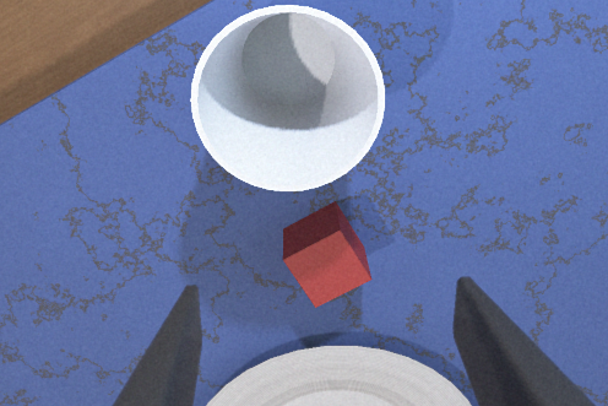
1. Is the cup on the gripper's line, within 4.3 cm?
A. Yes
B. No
A. Yes
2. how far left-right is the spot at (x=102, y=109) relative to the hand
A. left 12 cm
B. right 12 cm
A. left 12 cm
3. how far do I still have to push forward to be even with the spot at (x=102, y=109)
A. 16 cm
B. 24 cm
B. 24 cm
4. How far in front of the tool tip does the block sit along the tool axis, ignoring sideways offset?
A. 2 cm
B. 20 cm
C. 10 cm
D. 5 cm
B. 20 cm
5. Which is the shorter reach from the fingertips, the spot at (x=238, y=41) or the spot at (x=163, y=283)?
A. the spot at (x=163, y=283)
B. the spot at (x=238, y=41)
B. the spot at (x=238, y=41)
